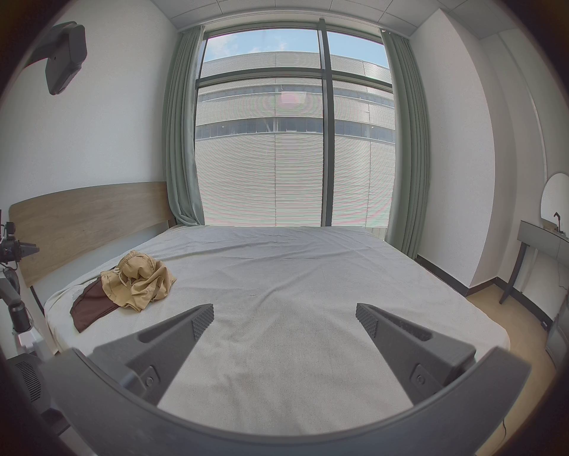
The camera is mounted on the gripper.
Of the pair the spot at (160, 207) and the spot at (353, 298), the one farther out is the spot at (160, 207).
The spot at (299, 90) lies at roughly 1.26 meters from the camera.
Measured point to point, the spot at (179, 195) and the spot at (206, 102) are 1.04 meters apart.
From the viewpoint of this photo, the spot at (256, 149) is 1.40 meters away.
